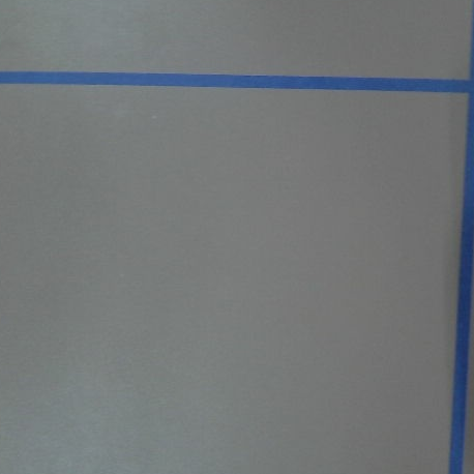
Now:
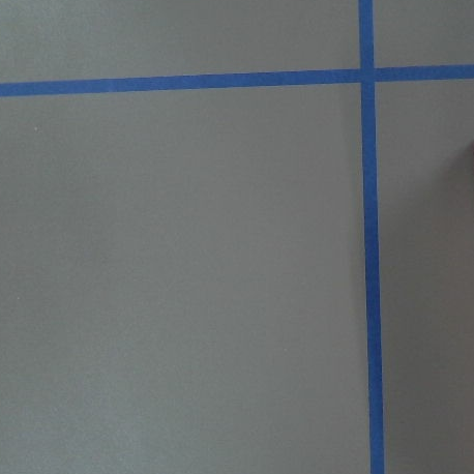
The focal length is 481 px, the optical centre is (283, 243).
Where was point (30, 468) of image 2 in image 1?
[119, 437]
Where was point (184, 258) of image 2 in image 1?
[284, 248]
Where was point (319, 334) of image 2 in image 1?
[409, 333]
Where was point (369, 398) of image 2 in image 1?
[455, 400]
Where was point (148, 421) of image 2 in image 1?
[236, 402]
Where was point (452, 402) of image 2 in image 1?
out of view
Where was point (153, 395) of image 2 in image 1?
[243, 377]
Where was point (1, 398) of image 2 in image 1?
[98, 367]
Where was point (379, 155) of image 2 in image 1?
out of view
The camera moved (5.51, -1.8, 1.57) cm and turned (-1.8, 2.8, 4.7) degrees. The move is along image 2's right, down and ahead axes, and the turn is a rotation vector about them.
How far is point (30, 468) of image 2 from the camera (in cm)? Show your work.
Same point in image 1: (119, 437)
Lens distortion: small
Corrected for the turn = (119, 437) rotated by (1.8, -2.8, -4.7) degrees = (111, 437)
Parallax in x = 111 − 30 = 81 px
Pixels from centre = 111 − 283 = -172 px
Depth = (focal length × move right − pixels from centre × move ahead) ÷ parallax = (481 × 5.51 − (-172) × 1.57) ÷ 81 = (2650.31 − (-270.04)) ÷ 81 = 2920.35 ÷ 81 = 36.1 cm
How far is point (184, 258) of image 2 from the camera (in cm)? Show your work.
Same point in image 1: (284, 248)
Lens distortion: small
Corrected for the turn = (284, 248) rotated by (1.8, -2.8, -4.7) degrees = (260, 234)
Parallax in x = 260 − 184 = 76 px
Pixels from centre = 260 − 283 = -23 px
Depth = (focal length × move right − pixels from centre × move ahead) ÷ parallax = (481 × 5.51 − (-23) × 1.57) ÷ 76 = (2650.31 − (-36.11)) ÷ 76 = 2686.42 ÷ 76 = 35.3 cm
